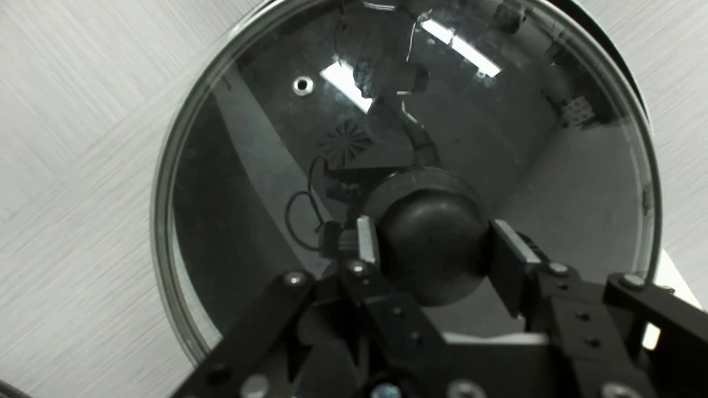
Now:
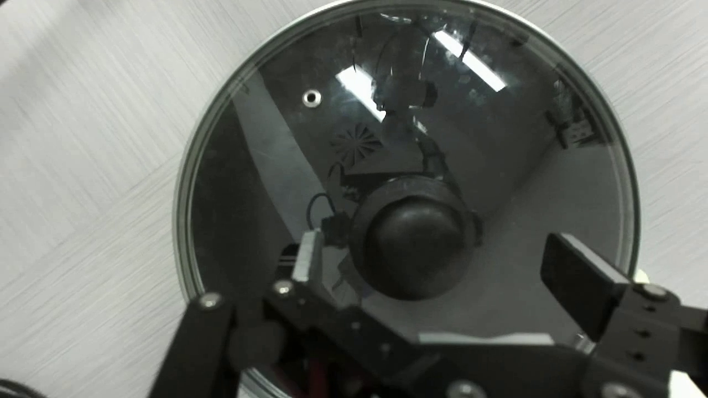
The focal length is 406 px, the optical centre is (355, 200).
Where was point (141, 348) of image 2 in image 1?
[114, 324]
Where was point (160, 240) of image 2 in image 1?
[127, 205]
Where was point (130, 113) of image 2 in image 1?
[82, 62]
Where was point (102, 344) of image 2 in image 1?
[70, 322]
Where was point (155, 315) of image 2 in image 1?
[127, 288]
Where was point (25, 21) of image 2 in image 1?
out of view
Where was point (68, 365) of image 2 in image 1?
[33, 348]
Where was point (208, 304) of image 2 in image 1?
on the gripper
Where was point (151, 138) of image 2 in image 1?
[107, 90]
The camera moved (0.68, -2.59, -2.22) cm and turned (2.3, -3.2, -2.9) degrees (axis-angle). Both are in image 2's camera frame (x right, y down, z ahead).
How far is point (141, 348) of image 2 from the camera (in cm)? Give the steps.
In image 1: (114, 324)
Lens distortion: small
Corrected for the turn = (114, 324) rotated by (-2.3, 3.2, 2.9) degrees = (135, 326)
Parallax in y = 326 − 348 = -22 px
Pixels from centre = 326 − 200 = 126 px
Depth = (focal length × move down − pixels from centre × move ahead) ÷ parallax = (406 × (-2.59) − 126 × (-2.22)) ÷ (-22) = (-1051.54 − (-279.72)) ÷ (-22) = -771.82 ÷ (-22) = 35.1 cm
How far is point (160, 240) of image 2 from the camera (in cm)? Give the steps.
In image 1: (127, 205)
Lens distortion: small
Corrected for the turn = (127, 205) rotated by (-2.3, 3.2, 2.9) degrees = (155, 210)
Parallax in y = 210 − 240 = -30 px
Pixels from centre = 210 − 200 = 10 px
Depth = (focal length × move down − pixels from centre × move ahead) ÷ parallax = (406 × (-2.59) − 10 × (-2.22)) ÷ (-30) = (-1051.54 − (-22.2)) ÷ (-30) = -1029.34 ÷ (-30) = 34.3 cm
